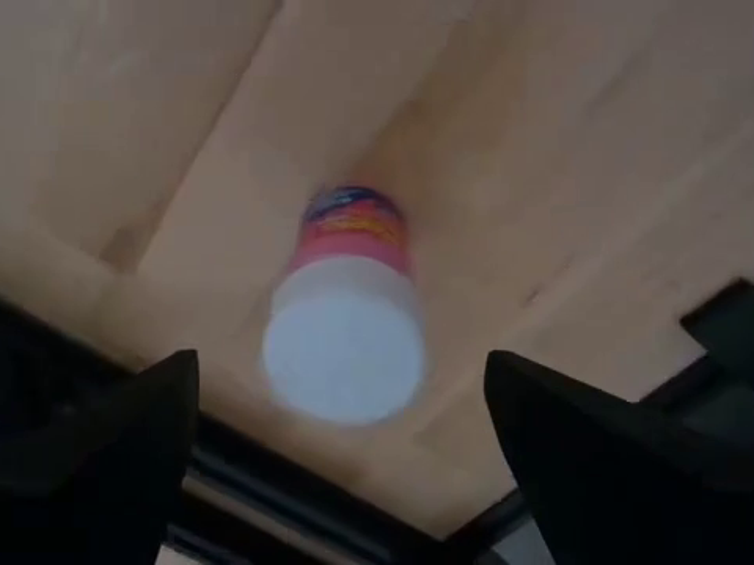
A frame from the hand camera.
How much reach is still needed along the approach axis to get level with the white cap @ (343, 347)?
1.1 centimeters in the pointing direction.

